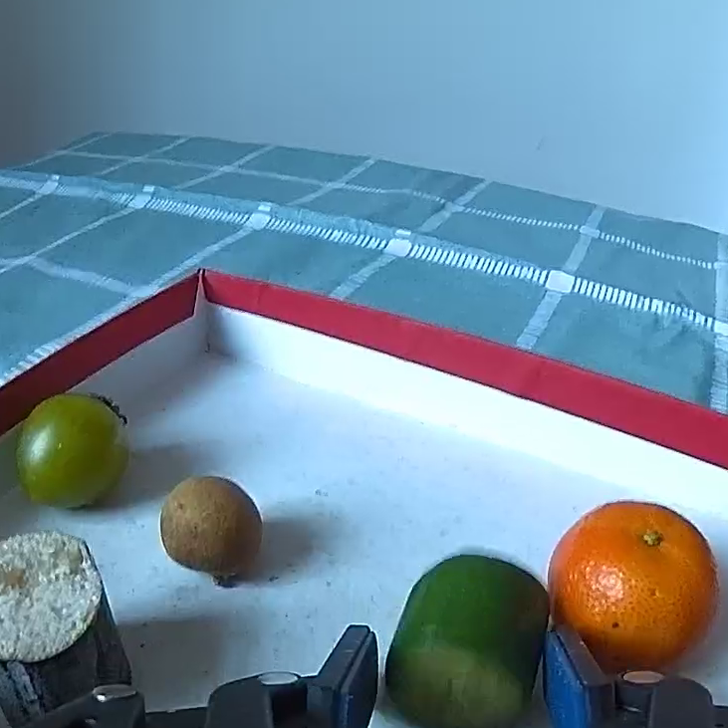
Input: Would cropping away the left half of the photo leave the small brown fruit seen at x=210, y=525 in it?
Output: No.
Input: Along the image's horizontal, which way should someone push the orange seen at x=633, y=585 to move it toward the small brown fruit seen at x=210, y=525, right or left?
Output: Left.
